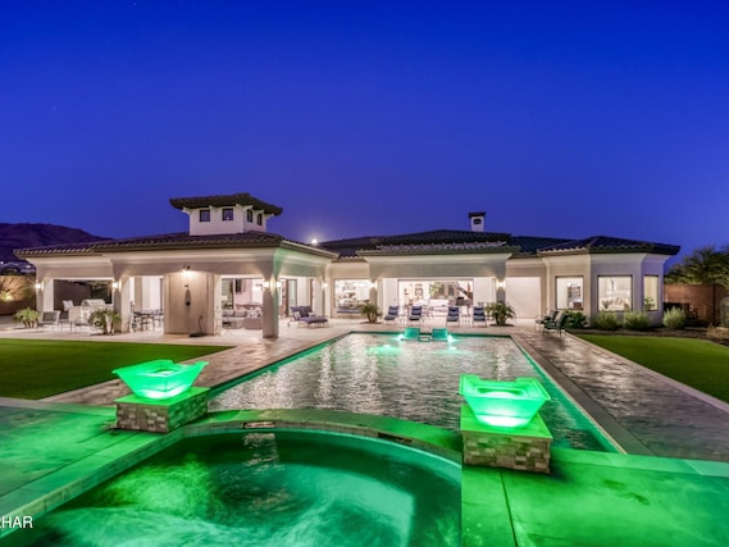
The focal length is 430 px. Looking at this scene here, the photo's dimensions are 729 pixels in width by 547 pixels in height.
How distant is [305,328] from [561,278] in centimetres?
1279

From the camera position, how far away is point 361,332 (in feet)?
57.4

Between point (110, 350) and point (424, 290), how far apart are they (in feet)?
62.6

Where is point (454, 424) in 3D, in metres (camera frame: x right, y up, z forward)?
(1.27, -2.14, 6.21)

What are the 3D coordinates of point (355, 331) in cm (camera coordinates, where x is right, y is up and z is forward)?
(-38, -234, 1757)

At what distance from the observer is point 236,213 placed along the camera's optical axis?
740 inches

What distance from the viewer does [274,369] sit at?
10.4 meters

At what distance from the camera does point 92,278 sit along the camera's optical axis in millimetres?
21698

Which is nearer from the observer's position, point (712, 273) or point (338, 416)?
point (338, 416)

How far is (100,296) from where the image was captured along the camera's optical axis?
2951cm

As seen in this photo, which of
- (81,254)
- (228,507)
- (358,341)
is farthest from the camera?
(81,254)

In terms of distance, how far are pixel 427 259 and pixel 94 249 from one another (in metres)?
15.2

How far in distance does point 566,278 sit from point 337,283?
1202cm

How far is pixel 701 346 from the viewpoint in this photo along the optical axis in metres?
13.7

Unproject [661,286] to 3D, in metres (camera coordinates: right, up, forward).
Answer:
(13.71, -0.60, 20.54)

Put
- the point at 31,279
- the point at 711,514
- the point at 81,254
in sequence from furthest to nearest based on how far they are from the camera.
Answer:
the point at 31,279
the point at 81,254
the point at 711,514

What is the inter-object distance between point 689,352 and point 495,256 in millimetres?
9288

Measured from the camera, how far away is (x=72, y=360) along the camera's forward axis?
11.0m

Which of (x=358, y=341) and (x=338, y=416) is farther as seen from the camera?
(x=358, y=341)

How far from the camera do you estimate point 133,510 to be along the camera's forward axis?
4134mm

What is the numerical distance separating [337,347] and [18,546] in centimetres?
1064

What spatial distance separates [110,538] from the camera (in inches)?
147

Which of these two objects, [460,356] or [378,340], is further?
[378,340]
